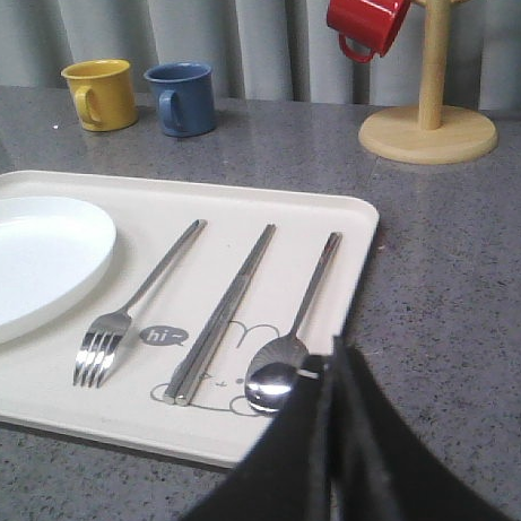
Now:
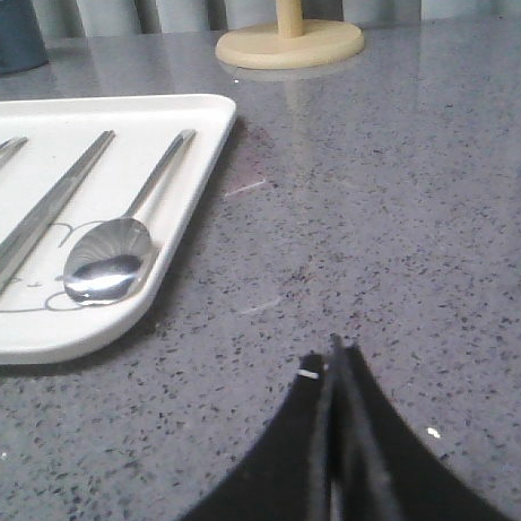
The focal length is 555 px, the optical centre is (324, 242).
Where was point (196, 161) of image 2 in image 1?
[342, 269]
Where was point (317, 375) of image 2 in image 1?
on the gripper
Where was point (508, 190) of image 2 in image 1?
out of view
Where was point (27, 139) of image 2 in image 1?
[207, 222]
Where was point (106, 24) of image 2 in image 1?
[264, 89]
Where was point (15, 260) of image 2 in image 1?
[206, 356]
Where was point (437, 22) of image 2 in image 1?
out of view
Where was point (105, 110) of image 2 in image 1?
[267, 199]
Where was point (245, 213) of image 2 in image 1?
[382, 335]
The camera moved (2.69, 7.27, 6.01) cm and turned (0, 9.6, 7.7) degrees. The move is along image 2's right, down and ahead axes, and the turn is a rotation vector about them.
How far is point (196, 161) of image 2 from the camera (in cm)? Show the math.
In image 1: (342, 269)
Lens distortion: small
Without the rotation = (342, 269) rotated by (0, -9.6, -7.7) degrees = (252, 273)
Disparity in y = 273 − 161 = 112 px
Pixels from centre = 273 − 242 = 31 px
Depth = (focal length × move down − pixels from centre × move ahead) ÷ disparity = (555 × 7.27 − 31 × 6.01) ÷ 112 = (4034.85 − 186.31) ÷ 112 = 3848.54 ÷ 112 = 34.4 cm
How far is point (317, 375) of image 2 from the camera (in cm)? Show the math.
In image 1: it moves with the camera, so can't triangulate
Estimated depth ≈ 10.0 cm
